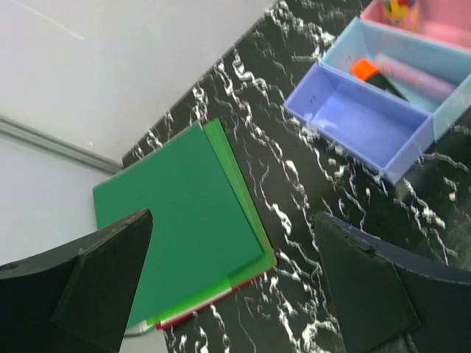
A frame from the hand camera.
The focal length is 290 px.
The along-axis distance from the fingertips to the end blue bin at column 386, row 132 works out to 215 mm.
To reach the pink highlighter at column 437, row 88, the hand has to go right.
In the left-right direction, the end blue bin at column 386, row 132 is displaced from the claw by 202 mm to the right.
